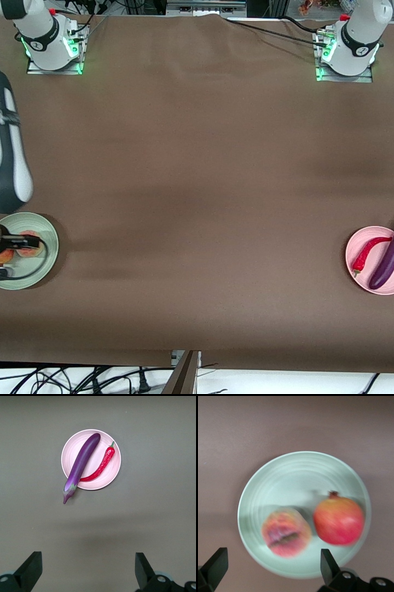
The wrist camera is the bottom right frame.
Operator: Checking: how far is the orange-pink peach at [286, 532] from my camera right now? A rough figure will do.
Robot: 23cm
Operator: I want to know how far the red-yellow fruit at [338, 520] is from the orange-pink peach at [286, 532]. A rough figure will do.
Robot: 8cm
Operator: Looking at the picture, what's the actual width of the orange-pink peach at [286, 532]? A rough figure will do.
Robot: 7cm
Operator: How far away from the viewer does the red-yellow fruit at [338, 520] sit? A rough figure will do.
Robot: 22cm
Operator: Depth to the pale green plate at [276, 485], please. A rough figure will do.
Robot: 28cm
